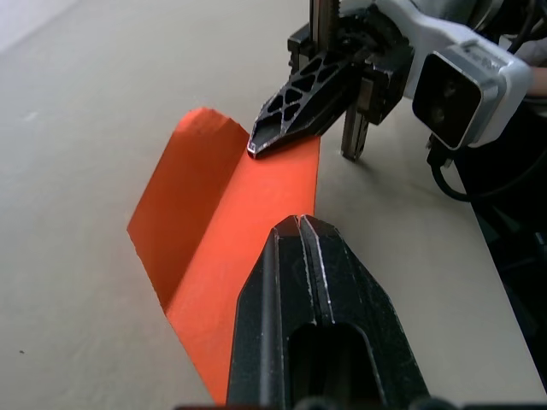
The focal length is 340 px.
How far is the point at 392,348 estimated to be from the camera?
57 millimetres

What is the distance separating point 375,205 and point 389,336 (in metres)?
0.157

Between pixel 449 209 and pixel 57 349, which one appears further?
pixel 449 209

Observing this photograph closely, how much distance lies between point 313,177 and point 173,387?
9.6 centimetres

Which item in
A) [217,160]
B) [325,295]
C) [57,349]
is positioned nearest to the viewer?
[325,295]

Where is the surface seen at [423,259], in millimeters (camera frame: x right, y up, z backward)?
(85, -31, -191)

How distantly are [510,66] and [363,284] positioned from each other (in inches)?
5.19

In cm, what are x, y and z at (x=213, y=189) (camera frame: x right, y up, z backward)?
(-2.7, 0.7, -15.4)

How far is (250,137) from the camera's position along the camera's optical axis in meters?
0.162

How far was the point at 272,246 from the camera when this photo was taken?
74 millimetres

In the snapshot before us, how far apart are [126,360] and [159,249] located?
0.142 ft

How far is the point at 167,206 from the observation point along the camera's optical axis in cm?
14.4

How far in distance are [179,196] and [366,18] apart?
5.00 inches

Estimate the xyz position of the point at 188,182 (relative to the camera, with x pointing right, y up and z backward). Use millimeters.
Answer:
(-38, 10, -151)

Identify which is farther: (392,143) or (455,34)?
(392,143)

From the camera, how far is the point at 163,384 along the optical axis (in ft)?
0.404

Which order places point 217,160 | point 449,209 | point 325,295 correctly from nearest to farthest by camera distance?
point 325,295
point 217,160
point 449,209

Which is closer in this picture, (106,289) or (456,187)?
(106,289)

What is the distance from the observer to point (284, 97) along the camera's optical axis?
0.536 feet

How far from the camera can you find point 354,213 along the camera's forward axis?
19.7cm

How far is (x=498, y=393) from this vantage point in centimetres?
15.0

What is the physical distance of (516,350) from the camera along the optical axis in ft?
0.546
